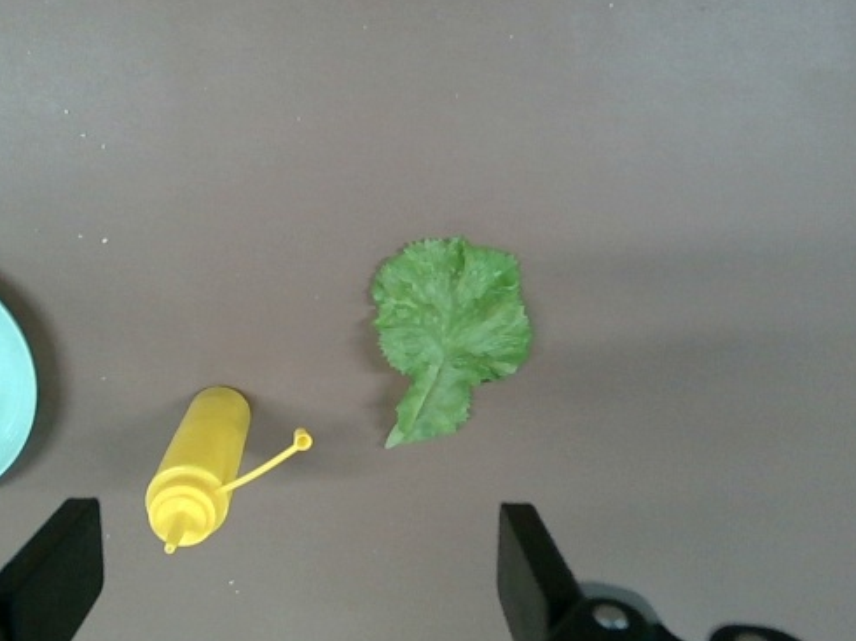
With the gripper as reference, the yellow squeeze bottle at (194, 482) sits to the left.
Relative to the camera, the yellow squeeze bottle at (194, 482) sits at a depth of 38.2 cm.
Right now, the leaf at (449, 322) is 34.8 cm from the gripper tips.
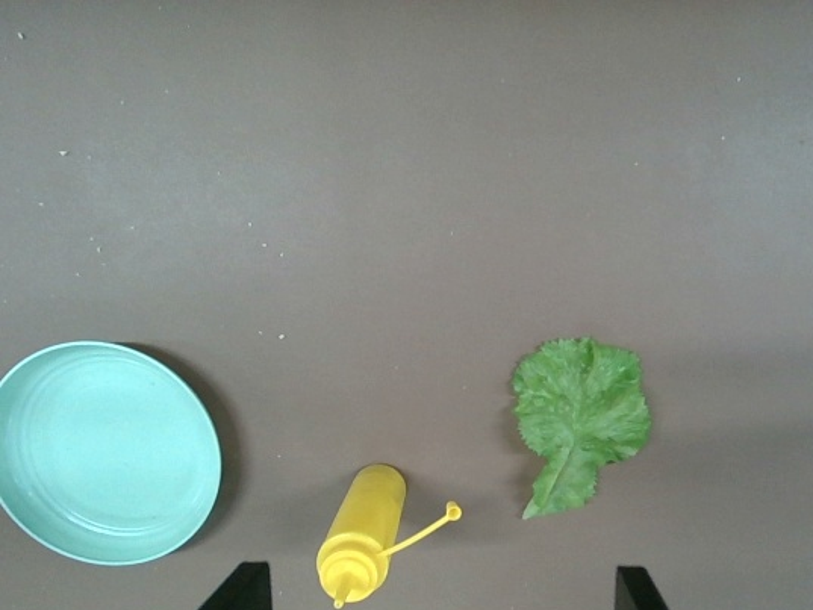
With the gripper as reference, the leaf at (580, 409) sits to the right.
Relative to the camera, the leaf at (580, 409) sits at a depth of 50.0 cm.
Right now, the yellow squeeze bottle at (358, 548) is 23.7 cm from the gripper tips.
